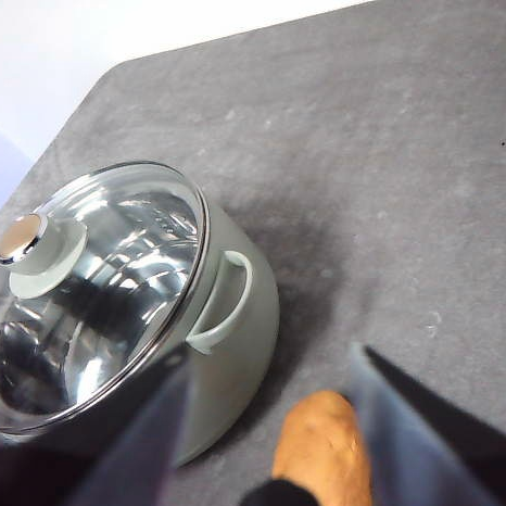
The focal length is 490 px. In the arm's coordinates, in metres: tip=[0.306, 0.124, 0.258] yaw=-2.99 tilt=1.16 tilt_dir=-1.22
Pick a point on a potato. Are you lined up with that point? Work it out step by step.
Potato: at (328, 450)
Spot straight below the gripper: below the image
Gap right in the image ≈ -0.043 m
Gap up in the image ≈ 0.048 m
Image right, in the arm's axes = (cos(yaw), sin(yaw)) = (cos(-2.99), sin(-2.99)) = (-0.989, -0.151)
Image up, in the arm's axes = (-sin(yaw), cos(yaw)) = (0.151, -0.989)
Move = gap right × image right + gap up × image up = -0.043 × (-0.989, -0.151) + 0.048 × (0.151, -0.989) = (0.050, -0.041) m
Goal = tip + move = (0.306, 0.124) + (0.050, -0.041) = (0.356, 0.083) m
Length of the move = √(0.050² + (-0.041)²) = 0.065 m
Lined up (within 0.02 m)? 0.065 ≥ 0.02, so no
